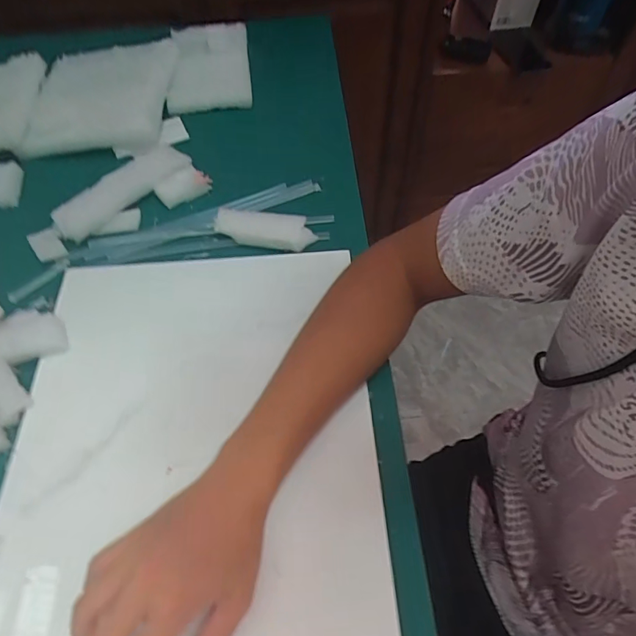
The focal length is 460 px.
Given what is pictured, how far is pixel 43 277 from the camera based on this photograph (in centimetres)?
48.4

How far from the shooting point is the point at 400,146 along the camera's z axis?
3.624 feet

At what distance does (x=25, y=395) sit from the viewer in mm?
398

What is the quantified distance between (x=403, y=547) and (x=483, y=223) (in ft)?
0.84

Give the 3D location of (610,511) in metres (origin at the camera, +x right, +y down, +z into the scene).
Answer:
(0.178, 0.118, 0.278)

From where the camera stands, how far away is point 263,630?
12.27 inches

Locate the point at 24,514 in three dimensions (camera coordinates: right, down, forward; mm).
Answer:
(-223, 150, 348)

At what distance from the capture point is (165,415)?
39.8 centimetres

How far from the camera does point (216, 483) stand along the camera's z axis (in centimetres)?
31.3

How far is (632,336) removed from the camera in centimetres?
23.5

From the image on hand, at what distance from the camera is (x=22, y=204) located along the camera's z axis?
55.2cm

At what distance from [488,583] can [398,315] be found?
285mm

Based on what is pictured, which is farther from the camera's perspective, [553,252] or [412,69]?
[412,69]

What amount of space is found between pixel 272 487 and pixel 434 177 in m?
1.04

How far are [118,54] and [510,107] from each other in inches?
29.54

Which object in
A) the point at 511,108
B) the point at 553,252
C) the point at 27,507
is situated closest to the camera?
the point at 553,252

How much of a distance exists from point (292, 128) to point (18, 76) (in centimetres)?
42.3

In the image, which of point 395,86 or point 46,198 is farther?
point 395,86

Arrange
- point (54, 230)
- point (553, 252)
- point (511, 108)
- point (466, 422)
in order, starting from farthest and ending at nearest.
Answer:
point (466, 422), point (511, 108), point (54, 230), point (553, 252)

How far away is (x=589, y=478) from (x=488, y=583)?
230 mm

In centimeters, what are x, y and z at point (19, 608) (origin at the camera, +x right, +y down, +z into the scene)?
(-20.8, 20.3, 31.8)

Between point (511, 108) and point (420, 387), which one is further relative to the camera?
point (420, 387)

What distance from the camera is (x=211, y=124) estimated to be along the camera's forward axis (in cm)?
65.3
